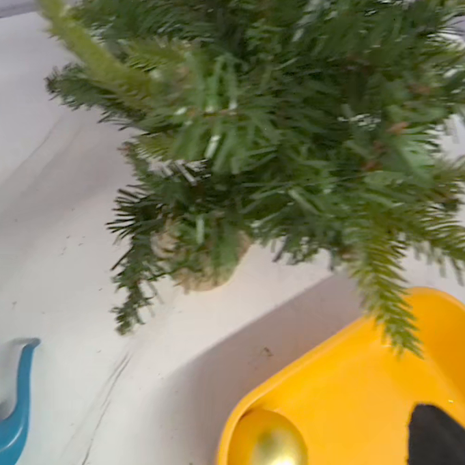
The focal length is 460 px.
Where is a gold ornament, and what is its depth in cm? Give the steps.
Position in the image: (265, 453)
Edge pixels: (227, 463), (306, 463)
Apparent size = 306 - 227 = 79 px
Actual size ~ 5.2 cm
Depth = focal length * actual size / apparent size = 460 * 5.2 / 79 = 30.3 cm
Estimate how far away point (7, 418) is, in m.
0.30
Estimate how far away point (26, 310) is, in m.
0.36
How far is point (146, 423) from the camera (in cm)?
33.5
